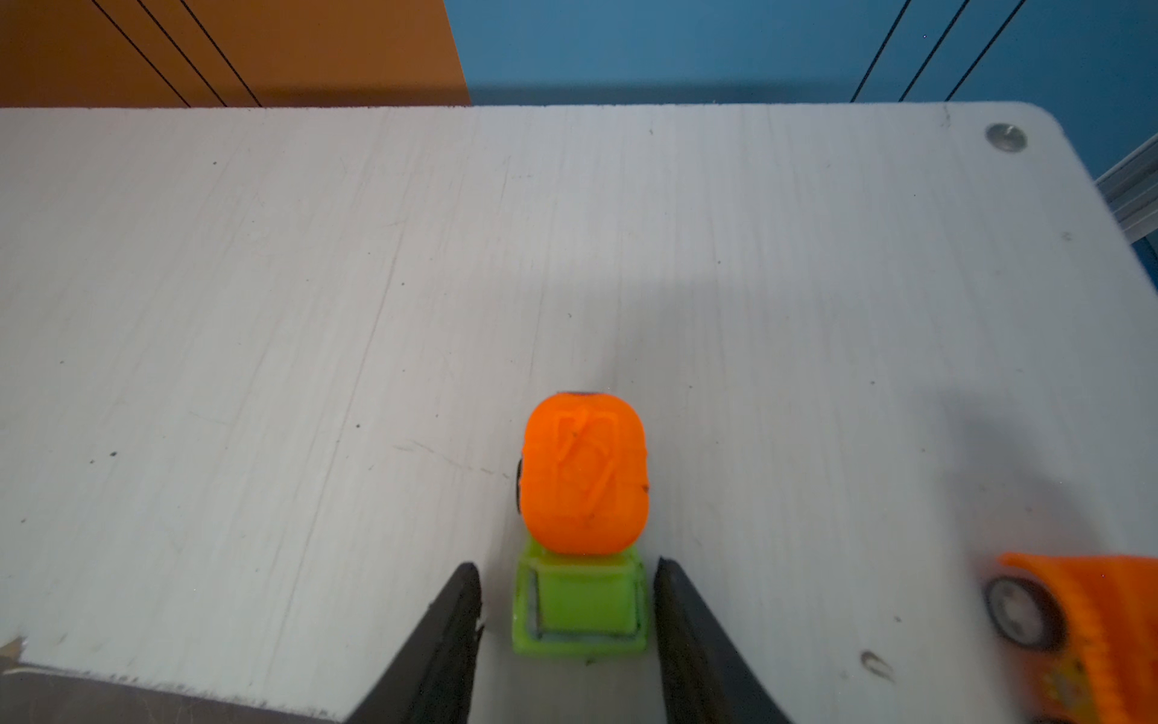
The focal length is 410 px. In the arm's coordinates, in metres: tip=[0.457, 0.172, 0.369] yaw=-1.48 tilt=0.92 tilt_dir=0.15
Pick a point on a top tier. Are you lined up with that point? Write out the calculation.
Top tier: at (585, 473)
Going straight down, the gripper lands at: (561, 582)
Offset right in the picture ≈ 0.007 m
Offset up in the picture ≈ 0.017 m
Picture right, in the arm's axes = (cos(yaw), sin(yaw)) = (cos(-1.48), sin(-1.48)) = (0.091, -0.996)
Picture up, in the arm's axes = (-sin(yaw), cos(yaw)) = (0.996, 0.091)
Move = offset right * picture right + offset up * picture up = 0.007 * (0.091, -0.996) + 0.017 * (0.996, 0.091) = (0.018, -0.005) m
New position = tip + move = (0.457, 0.172) + (0.018, -0.005) = (0.475, 0.167) m
Length of the move = sqrt(0.018^2 + (-0.005)^2) = 0.019 m
Lined up (within 0.02 m)? 0.019 < 0.02, so yes
